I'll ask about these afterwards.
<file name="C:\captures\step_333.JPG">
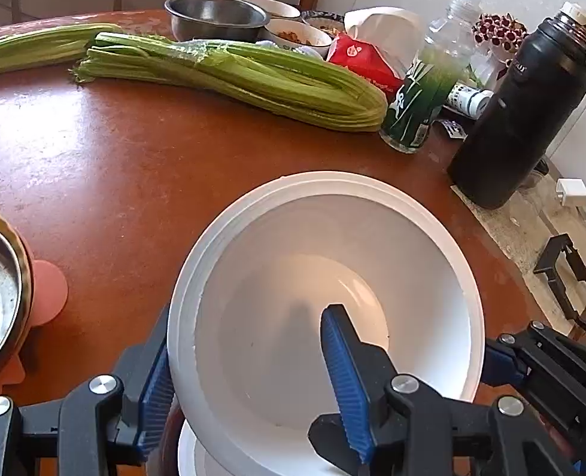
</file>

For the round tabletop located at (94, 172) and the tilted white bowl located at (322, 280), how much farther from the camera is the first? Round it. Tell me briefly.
Looks like 15 centimeters.
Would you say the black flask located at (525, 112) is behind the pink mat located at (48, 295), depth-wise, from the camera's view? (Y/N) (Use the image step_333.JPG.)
Y.
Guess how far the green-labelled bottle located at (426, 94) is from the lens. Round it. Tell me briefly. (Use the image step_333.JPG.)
41 centimeters or so.
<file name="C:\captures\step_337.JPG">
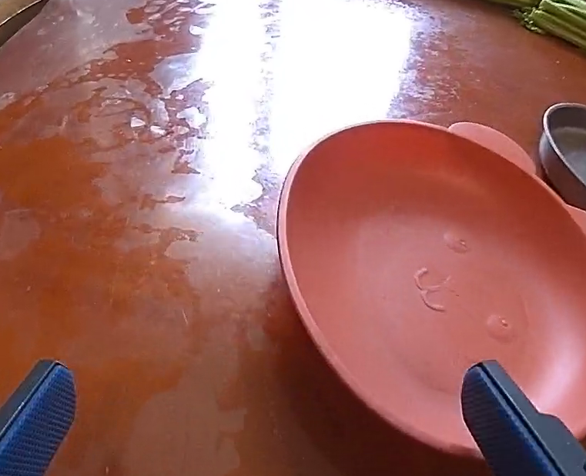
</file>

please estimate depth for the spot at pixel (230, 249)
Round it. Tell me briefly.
Around 19 centimeters.
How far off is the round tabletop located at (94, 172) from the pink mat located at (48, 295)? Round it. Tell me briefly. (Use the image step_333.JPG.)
Around 15 centimeters.
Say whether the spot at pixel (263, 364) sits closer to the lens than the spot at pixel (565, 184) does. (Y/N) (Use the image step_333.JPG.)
Y.
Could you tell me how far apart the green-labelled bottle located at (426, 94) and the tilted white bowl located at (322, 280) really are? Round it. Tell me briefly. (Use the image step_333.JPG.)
Approximately 36 centimeters.
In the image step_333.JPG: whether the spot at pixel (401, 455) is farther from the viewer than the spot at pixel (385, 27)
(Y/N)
N.
